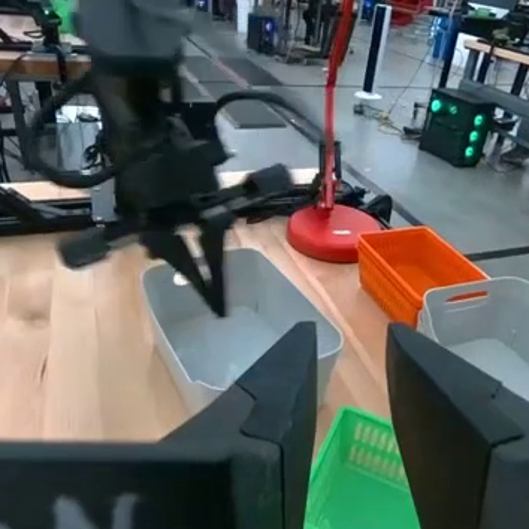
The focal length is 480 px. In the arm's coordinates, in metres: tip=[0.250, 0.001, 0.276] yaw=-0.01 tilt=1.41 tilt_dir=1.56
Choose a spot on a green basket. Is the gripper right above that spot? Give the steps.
Green basket: at (360, 507)
Where the gripper would land: below the image
Error right in the image ≈ 0.050 m
Error up in the image ≈ 0.153 m
Image right, in the arm's axes = (cos(yaw), sin(yaw)) = (cos(-0.01), sin(-0.01)) = (1.000, -0.010)
Image up, in the arm's axes = (-sin(yaw), cos(yaw)) = (0.010, 1.000)
Move = error right · image right + error up · image up = 0.050 · (1.000, -0.010) + 0.153 · (0.010, 1.000) = (0.052, 0.152) m
Target = tip + move = (0.250, 0.001) + (0.052, 0.152) = (0.302, 0.153) m
Distance to move = √(0.052² + 0.152²) = 0.161 m
Lined up (within 0.02 m)? 0.161 ≥ 0.02, so no
